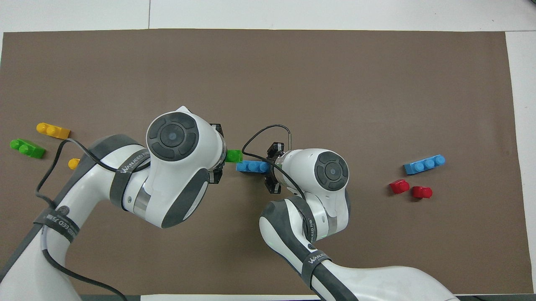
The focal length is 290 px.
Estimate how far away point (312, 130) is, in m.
0.87
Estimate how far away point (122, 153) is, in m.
0.42
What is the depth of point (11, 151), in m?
0.85
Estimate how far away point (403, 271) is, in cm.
40.2
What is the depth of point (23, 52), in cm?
90.6
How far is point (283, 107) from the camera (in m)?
0.88
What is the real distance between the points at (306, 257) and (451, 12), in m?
0.93
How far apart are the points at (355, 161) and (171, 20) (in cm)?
72.1
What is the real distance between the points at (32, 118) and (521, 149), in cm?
147.7
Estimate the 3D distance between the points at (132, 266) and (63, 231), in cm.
50.3
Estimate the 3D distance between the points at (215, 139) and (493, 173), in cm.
84.6
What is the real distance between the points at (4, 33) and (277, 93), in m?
0.89
